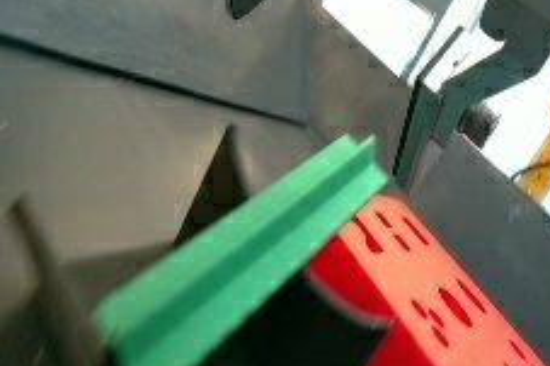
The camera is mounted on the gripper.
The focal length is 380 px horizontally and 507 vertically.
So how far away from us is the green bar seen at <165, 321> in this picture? 133 millimetres
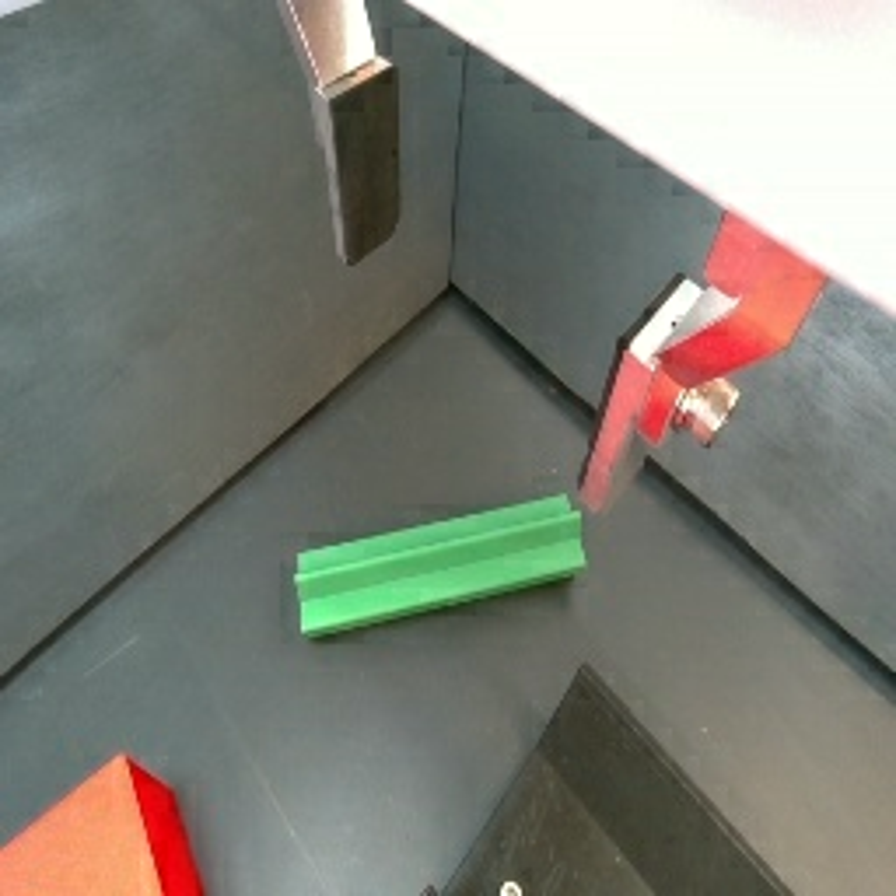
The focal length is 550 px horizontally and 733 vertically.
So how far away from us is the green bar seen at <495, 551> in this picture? 290 millimetres
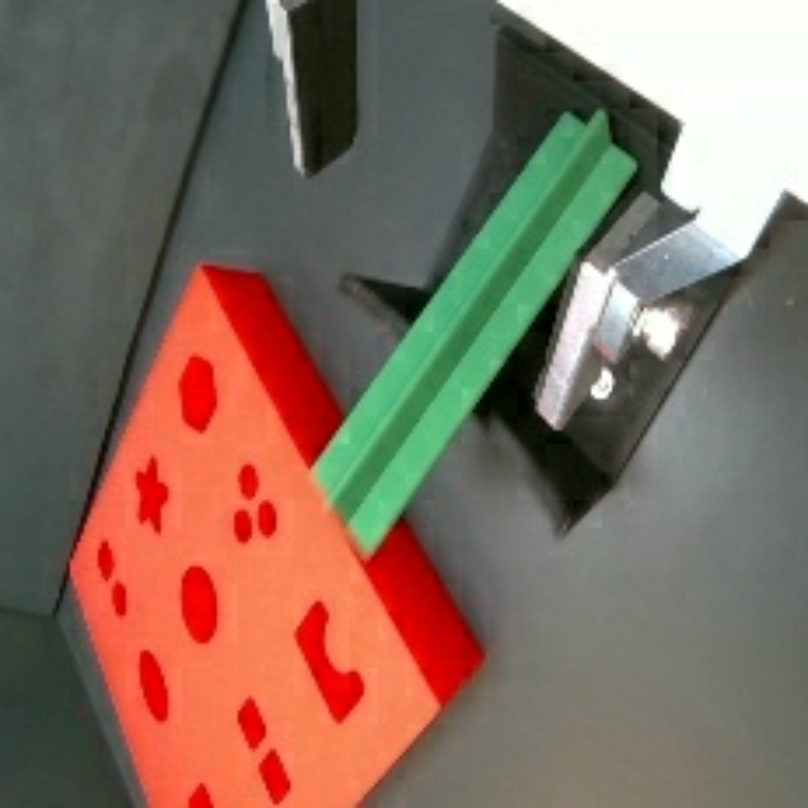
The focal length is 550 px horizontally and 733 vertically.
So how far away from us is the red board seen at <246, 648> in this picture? 307 millimetres
